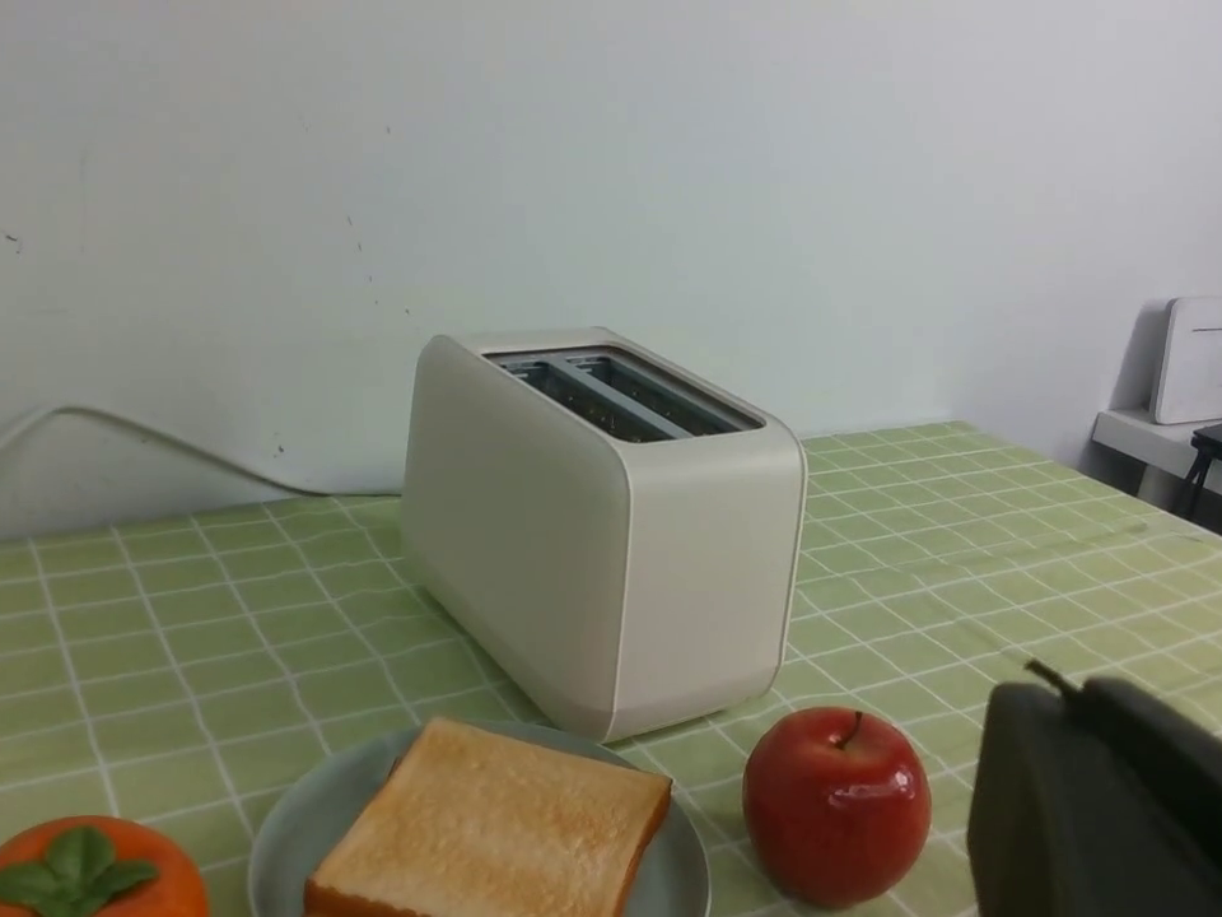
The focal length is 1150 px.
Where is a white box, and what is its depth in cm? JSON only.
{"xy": [1213, 361], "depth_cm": 137.6}
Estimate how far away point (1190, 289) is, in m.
1.340
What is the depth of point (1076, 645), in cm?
77.6
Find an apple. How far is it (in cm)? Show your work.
Position in the image: (838, 804)
Endpoints: (749, 830), (927, 779)
Size in pixels = sqrt((927 - 749)**2 + (830 - 779)**2) = 185 px
Real size ~ 7.9 cm
Depth = focal length * real size / size in pixels = 1150 * 7.9 / 185 = 49.1 cm
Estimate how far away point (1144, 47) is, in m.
1.123
